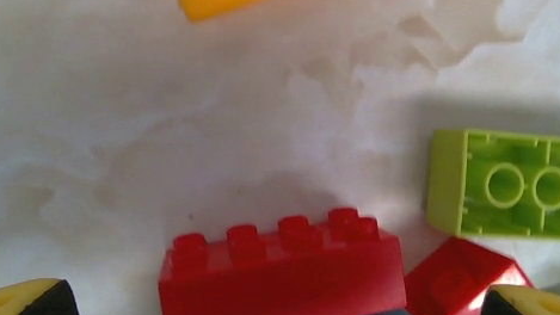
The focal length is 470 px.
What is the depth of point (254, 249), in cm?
12.9
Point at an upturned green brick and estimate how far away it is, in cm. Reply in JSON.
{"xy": [537, 186], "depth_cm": 15.1}
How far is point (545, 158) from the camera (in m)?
0.145
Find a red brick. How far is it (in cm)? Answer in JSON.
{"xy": [281, 279], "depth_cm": 12.2}
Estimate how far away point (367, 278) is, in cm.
12.5
